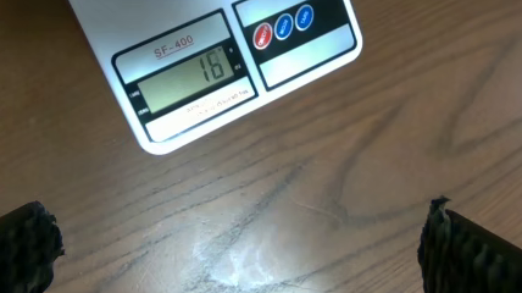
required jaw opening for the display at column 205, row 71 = 1.8 cm
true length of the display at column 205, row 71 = 5.0 cm
